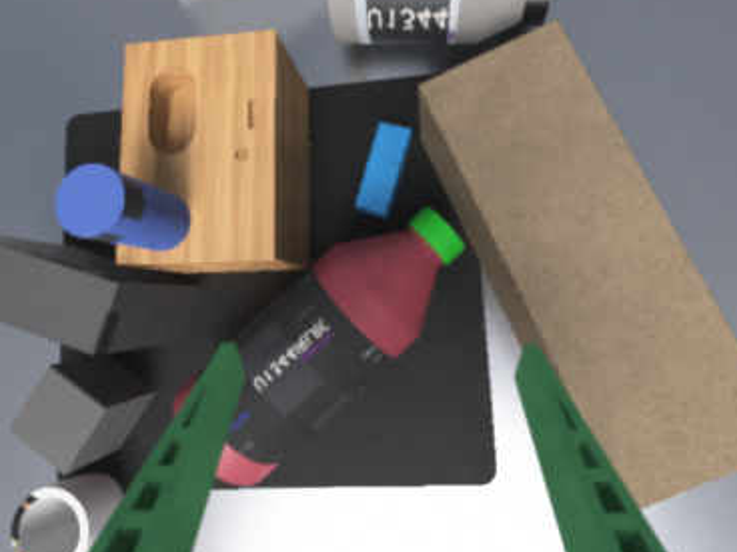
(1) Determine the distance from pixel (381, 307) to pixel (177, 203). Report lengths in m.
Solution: 0.110 metres
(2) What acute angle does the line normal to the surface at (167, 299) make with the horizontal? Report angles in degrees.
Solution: 0°
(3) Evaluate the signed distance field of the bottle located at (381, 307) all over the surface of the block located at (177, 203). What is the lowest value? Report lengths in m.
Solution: 0.009 metres
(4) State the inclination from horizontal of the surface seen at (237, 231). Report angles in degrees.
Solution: 0°
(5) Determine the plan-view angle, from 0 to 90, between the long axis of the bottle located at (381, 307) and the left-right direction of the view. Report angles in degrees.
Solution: 42°
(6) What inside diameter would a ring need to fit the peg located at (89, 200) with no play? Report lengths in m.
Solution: 0.030 metres
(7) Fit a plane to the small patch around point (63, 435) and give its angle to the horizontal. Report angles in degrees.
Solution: 0°
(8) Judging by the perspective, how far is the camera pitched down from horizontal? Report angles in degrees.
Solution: 81°
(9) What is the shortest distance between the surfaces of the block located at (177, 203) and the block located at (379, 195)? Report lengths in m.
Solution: 0.032 metres
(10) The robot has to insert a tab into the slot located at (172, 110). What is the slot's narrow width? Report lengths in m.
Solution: 0.026 metres
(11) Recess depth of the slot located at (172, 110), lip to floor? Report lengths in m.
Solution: 0.017 metres
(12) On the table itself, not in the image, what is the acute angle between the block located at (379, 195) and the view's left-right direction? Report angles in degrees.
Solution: 74°
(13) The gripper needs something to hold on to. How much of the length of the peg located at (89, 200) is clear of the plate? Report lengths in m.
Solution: 0.045 metres
